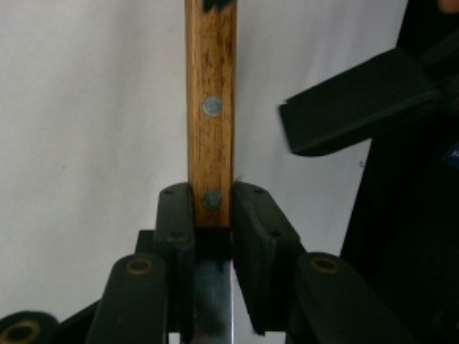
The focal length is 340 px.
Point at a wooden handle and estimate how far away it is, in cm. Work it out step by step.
Position in the image: (208, 26)
Edges: (188, 112), (232, 112)
Apparent size = 232 - 188 = 44 px
Physical size ≈ 1.1 cm
Distance from the camera = focal length × physical size / apparent size = 340 × 1.1 / 44 = 8.5 cm
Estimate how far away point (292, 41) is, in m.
0.18
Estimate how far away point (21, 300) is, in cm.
15.7
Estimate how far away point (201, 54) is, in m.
0.09
